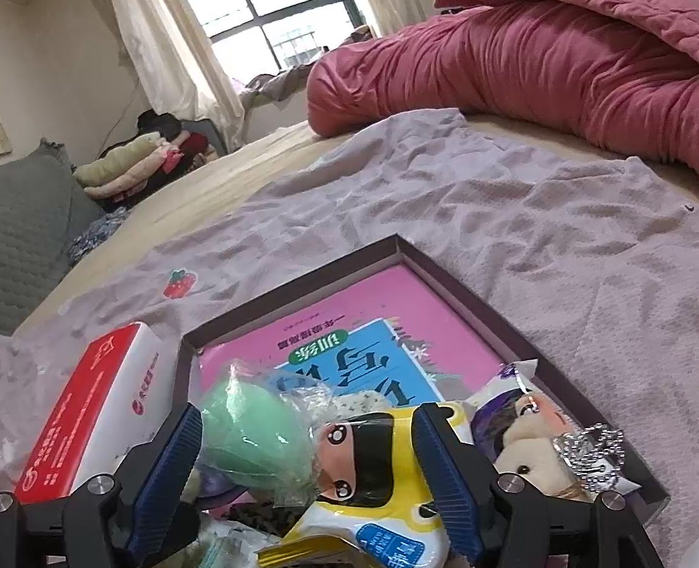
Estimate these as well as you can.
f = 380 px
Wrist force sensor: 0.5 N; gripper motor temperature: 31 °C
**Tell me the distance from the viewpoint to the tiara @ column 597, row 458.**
9.7 cm

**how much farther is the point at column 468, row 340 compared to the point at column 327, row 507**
13.3 cm

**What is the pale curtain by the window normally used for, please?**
Blocking light and giving privacy.

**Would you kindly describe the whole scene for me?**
A dark-edged tray sits on a rumpled, pale purple-grey cloth, holding a pink book, a yellow packet with a cartoon face, a green item in clear plastic and other small things. A red and white box is to its left, and gripper fingers reach in from the bottom. Behind are a rolled pink-red quilt, a pile of fabric items and a curtained window.

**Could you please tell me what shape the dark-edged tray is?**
Rectangular, with raised edges.

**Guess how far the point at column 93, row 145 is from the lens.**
213.5 cm

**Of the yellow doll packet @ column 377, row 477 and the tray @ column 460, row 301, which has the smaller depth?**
the yellow doll packet

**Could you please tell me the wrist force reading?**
The wrist force sensor reads 0.5 N.

